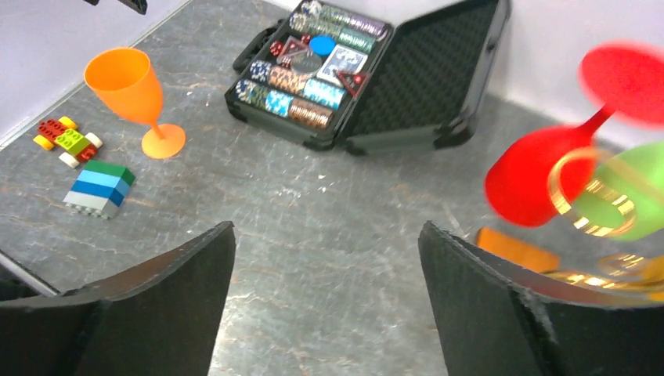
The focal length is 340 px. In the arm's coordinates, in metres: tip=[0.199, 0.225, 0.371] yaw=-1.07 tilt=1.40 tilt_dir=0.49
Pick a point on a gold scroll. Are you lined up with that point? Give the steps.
Gold scroll: pixel (582, 197)
Spot straight below the gripper: (319, 329)
Gap right in the picture ≈ 0.251 m
Gap up in the picture ≈ 0.093 m
Picture right, in the arm's axes = (cos(yaw), sin(yaw)) = (cos(-1.07), sin(-1.07)) = (0.480, -0.877)
Picture up, in the arm's axes = (-sin(yaw), cos(yaw)) = (0.877, 0.480)
Move = gap right · picture right + gap up · picture up = 0.251 · (0.480, -0.877) + 0.093 · (0.877, 0.480) = (0.202, -0.175) m
New position = tip + move = (0.199, 0.225) + (0.202, -0.175) = (0.401, 0.050) m
Length of the move = √(0.202² + (-0.175)²) = 0.267 m
Lined up (within 0.02 m)? 0.267 ≥ 0.02, so no
